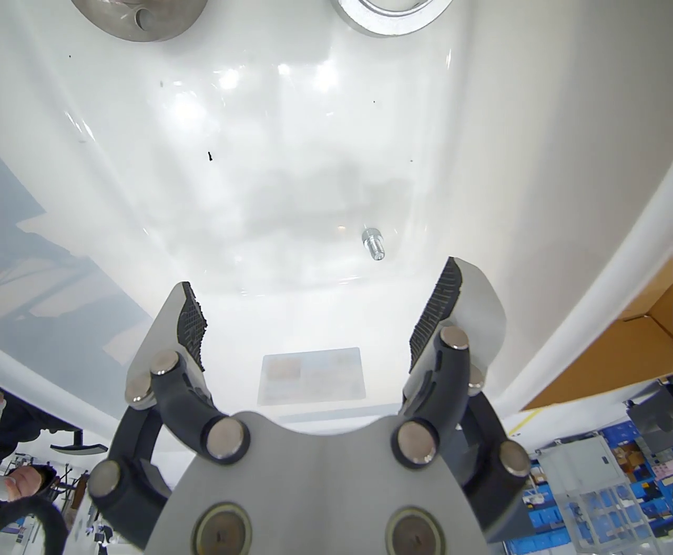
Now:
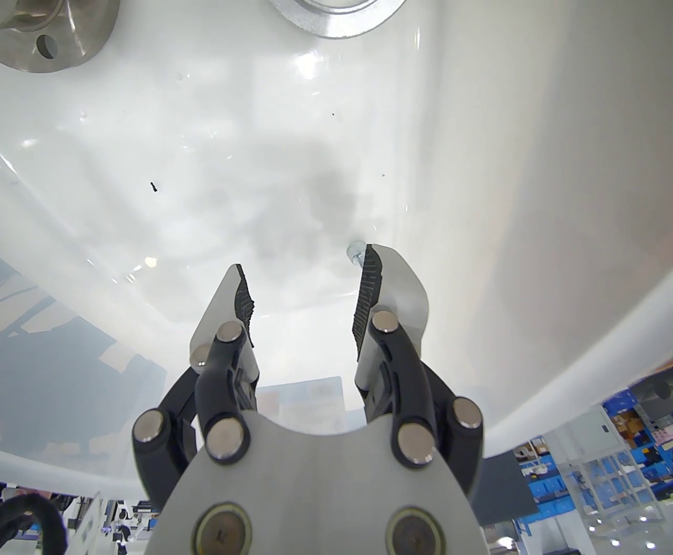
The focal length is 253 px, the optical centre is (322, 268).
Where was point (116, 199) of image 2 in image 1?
[174, 167]
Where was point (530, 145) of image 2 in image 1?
[542, 144]
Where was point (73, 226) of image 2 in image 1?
[128, 190]
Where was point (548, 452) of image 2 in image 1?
[545, 481]
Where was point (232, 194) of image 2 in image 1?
[277, 170]
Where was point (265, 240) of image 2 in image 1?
[298, 216]
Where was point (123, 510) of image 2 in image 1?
hidden
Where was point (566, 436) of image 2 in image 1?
[565, 465]
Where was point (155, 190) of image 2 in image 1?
[211, 159]
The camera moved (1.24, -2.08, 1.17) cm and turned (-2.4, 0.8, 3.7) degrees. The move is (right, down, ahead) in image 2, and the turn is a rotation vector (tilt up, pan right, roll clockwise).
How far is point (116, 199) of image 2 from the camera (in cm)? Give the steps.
Match in image 1: (174, 167)
Lens distortion: small
Corrected for the turn = (174, 167) rotated by (2.4, -0.8, -3.7) degrees = (160, 164)
Disparity in x = 160 − 116 = 44 px
Pixels from centre = 160 − 322 = -162 px
Depth = (focal length × move right − pixels from centre × move ahead) / disparity = (253 × 1.24 − (-162) × 1.17) / 44 = (313.72 − (-189.54)) / 44 = 503.26 / 44 = 11.4 cm
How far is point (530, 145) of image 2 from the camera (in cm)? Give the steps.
Match in image 1: (542, 144)
Lens distortion: too large to triangulate
Depth by eye ≈ 11.0 cm
